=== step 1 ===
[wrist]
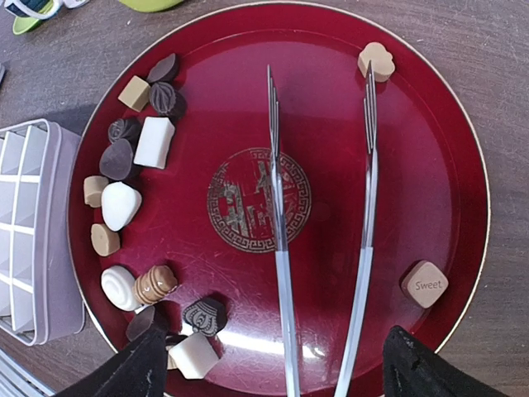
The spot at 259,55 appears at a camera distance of 20 centimeters.
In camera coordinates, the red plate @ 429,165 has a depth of 17 centimeters.
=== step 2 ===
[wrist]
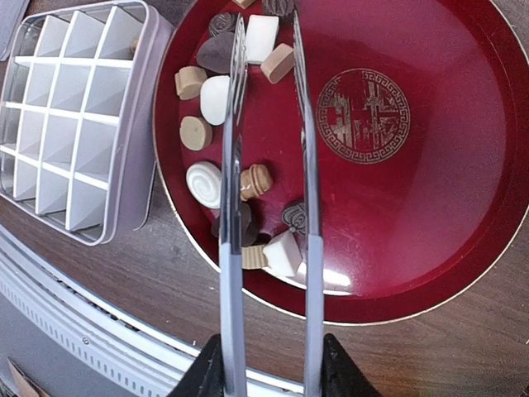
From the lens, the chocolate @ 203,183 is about 20 centimeters away.
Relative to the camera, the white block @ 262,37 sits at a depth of 17 centimeters.
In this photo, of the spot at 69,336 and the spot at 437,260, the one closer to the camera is the spot at 437,260.
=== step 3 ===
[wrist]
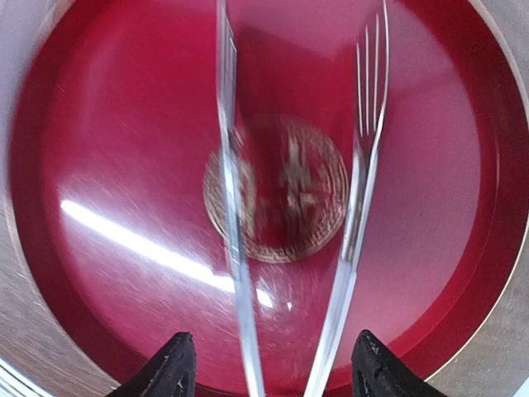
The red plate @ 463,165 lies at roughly 13 centimeters from the camera.
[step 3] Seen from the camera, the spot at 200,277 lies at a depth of 14 centimeters.
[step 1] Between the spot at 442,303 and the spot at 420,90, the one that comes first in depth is the spot at 442,303.
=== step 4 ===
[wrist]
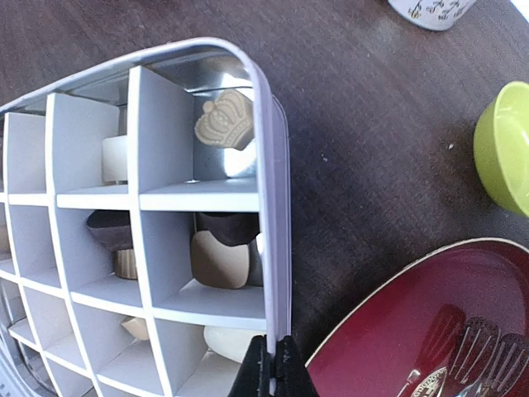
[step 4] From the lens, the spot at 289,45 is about 20 centimeters away.
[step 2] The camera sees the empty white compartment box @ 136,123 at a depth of 18 centimeters.
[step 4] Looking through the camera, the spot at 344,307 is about 19 centimeters away.
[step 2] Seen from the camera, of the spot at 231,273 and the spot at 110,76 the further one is the spot at 110,76.
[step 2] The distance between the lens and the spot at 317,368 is 7 centimeters.
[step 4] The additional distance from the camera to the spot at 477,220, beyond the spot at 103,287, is 7 centimeters.
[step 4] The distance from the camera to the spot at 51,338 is 12 centimeters.
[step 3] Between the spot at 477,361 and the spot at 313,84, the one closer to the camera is the spot at 313,84.
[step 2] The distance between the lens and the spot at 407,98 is 18 centimeters.
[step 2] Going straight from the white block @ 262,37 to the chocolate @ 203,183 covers 11 centimeters.
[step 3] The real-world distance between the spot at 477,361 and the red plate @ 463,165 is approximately 18 centimeters.
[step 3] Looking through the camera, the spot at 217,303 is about 14 centimeters away.
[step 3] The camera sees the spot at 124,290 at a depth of 14 centimeters.
